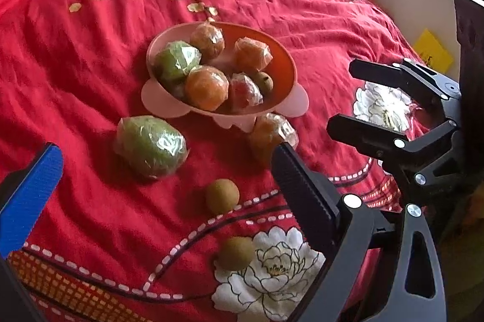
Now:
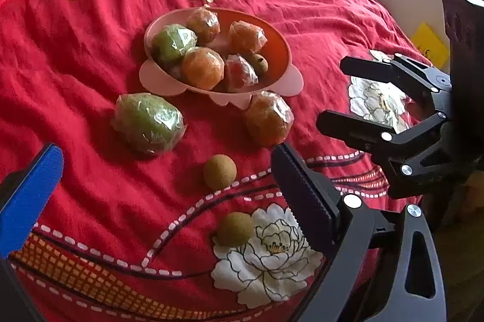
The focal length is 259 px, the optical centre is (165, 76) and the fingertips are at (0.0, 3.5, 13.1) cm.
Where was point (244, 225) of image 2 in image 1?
[246, 249]
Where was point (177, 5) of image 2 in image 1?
[180, 19]
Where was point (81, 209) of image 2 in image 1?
[82, 234]
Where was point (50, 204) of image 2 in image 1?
[51, 228]
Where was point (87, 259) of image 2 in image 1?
[88, 283]
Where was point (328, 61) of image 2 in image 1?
[334, 76]
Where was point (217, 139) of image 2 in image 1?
[220, 162]
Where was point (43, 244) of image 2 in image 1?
[45, 268]
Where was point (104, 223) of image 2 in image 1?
[106, 248]
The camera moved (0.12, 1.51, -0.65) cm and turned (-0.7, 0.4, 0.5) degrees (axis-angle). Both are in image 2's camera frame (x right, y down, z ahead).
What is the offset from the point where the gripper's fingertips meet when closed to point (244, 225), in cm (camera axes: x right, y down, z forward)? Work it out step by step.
Match in image 1: (246, 249)
Lens distortion: too large to triangulate
Estimated depth ≈ 15.2 cm
Right of the camera ≈ 5.5 cm
Down from the camera ≈ 10.4 cm
From the fingertips = (right, down, depth) - fingertips = (5.5, 10.4, 15.2) - (0.0, 3.5, 13.1) = (5.5, 6.9, 2.1) cm
Would closing now pinch that exact spot? no
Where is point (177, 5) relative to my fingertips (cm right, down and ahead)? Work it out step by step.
Match in image 1: (180, 19)
Lens distortion: small
With the camera's turn undone = (180, 19) rotated by (0.7, -0.4, -0.5) degrees = (178, 16)
Disparity in y = 16 - 5 = 11 px
Pixels from centre = 16 - 76 = -60 px
Depth = (focal length × move down - pixels from centre × move ahead) / disparity = (259 × 1.51 - (-60) × (-0.65)) / 11 = (391.09 - 39) / 11 = 352.09 / 11 = 32.0 cm
Right of the camera ≈ 1.5 cm
Down from the camera ≈ -9.0 cm
From the fingertips = (right, down, depth) - fingertips = (1.5, -9.0, 32.0) - (0.0, 3.5, 13.1) = (1.5, -12.5, 18.9) cm
Would closing now pinch that exact spot? no
